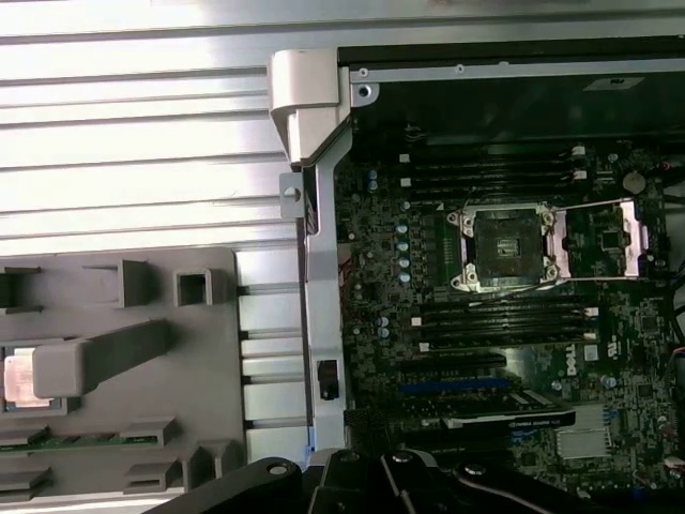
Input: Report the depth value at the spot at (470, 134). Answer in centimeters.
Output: Around 34.2 centimeters
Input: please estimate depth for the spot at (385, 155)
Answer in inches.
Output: Around 14.2 inches
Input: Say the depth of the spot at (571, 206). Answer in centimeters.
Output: Around 36.7 centimeters
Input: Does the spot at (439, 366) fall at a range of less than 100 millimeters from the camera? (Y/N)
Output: N
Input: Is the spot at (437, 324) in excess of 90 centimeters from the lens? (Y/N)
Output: N
